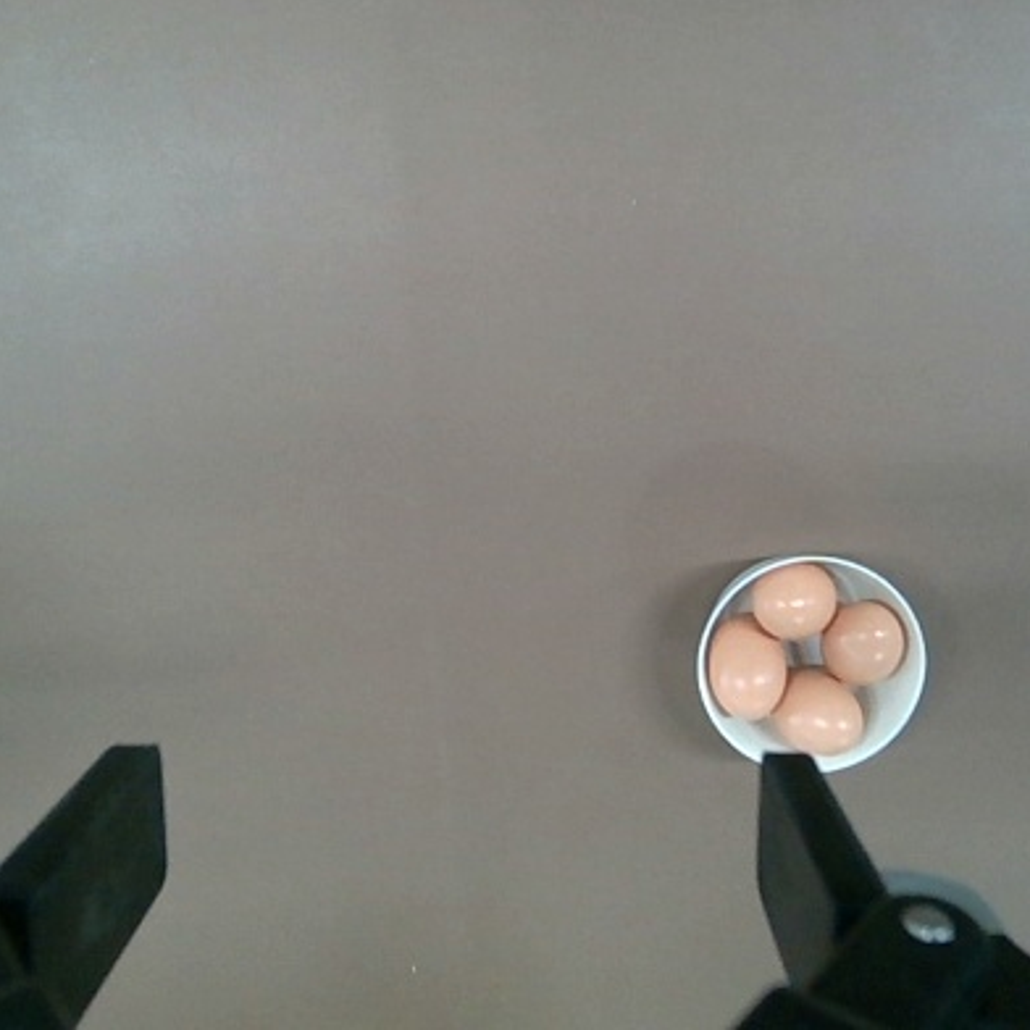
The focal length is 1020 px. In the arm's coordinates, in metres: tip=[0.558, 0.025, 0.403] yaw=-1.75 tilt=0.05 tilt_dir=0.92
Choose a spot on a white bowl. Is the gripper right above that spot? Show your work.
White bowl: pixel (889, 702)
Going straight down, the gripper lands at: (540, 442)
Error right in the picture ≈ 0.183 m
Error up in the picture ≈ -0.137 m
Picture right, in the arm's axes = (cos(yaw), sin(yaw)) = (cos(-1.75), sin(-1.75)) = (-0.178, -0.984)
Picture up, in the arm's axes = (-sin(yaw), cos(yaw)) = (0.984, -0.178)
Move = error right × picture right + error up × picture up = 0.183 × (-0.178, -0.984) + (-0.137) × (0.984, -0.178) = (-0.167, -0.156) m
Goal = tip + move = (0.558, 0.025) + (-0.167, -0.156) = (0.391, -0.131) m
Distance to move = √((-0.167)² + (-0.156)²) = 0.229 m
Lined up (within 0.02 m)? 0.229 ≥ 0.02, so no
